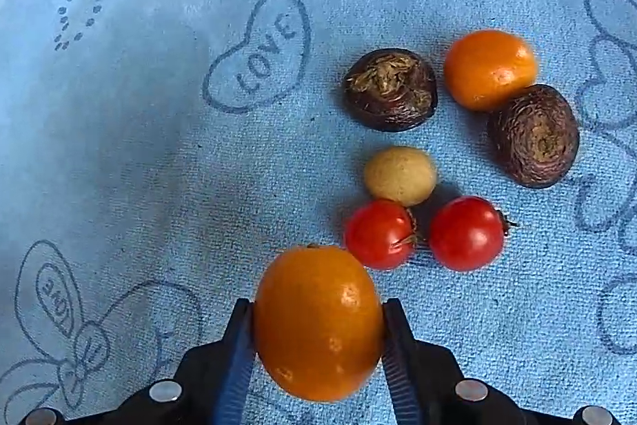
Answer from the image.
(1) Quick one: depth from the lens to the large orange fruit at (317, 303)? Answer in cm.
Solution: Around 10.4 cm.
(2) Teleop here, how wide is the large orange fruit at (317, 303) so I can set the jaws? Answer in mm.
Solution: I'd say 35 mm.
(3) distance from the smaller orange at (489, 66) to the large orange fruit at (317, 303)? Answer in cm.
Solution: Roughly 11.7 cm.
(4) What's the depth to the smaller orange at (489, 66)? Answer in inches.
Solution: 6.0 in, roughly.
